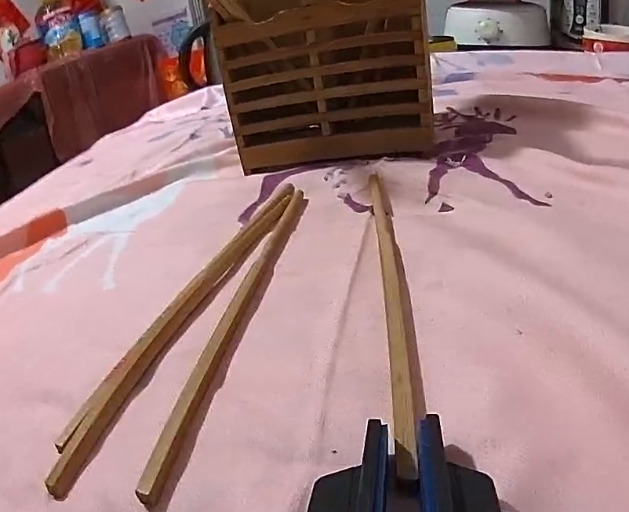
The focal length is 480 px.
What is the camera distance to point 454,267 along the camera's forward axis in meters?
0.188

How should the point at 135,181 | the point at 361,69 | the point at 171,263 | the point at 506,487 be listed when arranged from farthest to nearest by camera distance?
the point at 135,181 > the point at 361,69 > the point at 171,263 > the point at 506,487

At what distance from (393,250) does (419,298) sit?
36 mm

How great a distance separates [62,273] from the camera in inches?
11.26

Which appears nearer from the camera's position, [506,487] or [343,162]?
[506,487]

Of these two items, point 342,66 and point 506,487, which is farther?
point 342,66

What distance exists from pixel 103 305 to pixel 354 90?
0.206 m

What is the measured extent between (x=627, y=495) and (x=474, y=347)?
69 mm

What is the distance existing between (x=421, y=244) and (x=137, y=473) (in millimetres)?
148

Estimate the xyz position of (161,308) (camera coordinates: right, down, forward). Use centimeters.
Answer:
(-7.1, 2.2, 21.5)

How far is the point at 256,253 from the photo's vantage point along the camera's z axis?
0.243 m

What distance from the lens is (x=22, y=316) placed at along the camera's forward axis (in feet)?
0.817

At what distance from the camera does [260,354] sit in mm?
169

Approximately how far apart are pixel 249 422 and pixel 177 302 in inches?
3.31

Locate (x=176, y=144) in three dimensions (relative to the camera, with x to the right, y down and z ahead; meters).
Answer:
(-0.160, -0.128, 0.528)

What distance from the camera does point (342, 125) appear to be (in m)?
0.330

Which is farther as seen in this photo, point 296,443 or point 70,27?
point 70,27

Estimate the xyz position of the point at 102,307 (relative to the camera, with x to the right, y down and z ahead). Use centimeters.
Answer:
(-11.1, 2.3, 23.2)

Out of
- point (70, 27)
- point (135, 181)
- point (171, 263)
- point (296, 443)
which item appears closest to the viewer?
point (296, 443)

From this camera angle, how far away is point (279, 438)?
132 millimetres

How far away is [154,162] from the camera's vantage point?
474 mm

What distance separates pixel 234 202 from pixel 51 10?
1.953m

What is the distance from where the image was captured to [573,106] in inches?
14.04
